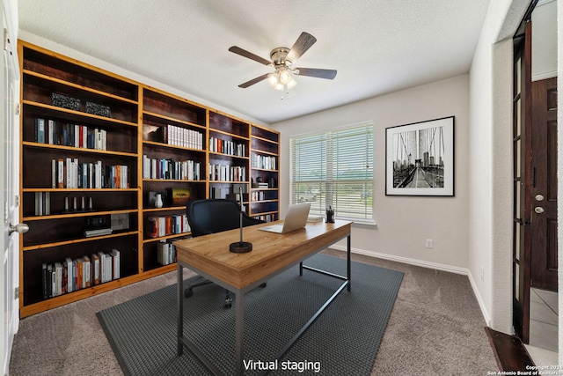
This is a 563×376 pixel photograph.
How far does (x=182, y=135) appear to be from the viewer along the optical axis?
9.85 ft

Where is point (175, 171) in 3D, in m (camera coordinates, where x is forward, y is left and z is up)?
(2.97, 1.45, 0.23)

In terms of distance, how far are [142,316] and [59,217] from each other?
1.27 metres

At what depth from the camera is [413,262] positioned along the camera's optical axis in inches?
120

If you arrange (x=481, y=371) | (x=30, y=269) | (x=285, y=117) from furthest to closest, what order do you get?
(x=285, y=117), (x=30, y=269), (x=481, y=371)

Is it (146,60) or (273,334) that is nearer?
(273,334)

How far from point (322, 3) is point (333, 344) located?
2.52 metres

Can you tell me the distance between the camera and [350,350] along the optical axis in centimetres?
147

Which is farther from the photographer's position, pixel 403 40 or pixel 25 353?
pixel 403 40

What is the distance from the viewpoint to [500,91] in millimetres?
1622

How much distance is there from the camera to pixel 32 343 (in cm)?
153

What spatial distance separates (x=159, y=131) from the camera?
9.53ft

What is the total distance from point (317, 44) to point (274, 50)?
44 cm

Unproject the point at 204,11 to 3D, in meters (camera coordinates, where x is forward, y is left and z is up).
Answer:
(1.76, 0.62, 1.42)

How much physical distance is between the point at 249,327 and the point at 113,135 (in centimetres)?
260

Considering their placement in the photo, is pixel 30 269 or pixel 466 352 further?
pixel 30 269

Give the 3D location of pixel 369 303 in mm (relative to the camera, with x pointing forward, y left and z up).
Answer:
(2037, -819, -1078)

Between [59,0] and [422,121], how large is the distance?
390cm

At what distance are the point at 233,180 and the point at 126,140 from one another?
1609mm

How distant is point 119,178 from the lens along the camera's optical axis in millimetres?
2475

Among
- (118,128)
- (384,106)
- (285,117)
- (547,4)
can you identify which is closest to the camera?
(547,4)

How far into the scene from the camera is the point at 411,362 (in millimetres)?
1375

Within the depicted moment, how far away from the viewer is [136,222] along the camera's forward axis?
2559mm
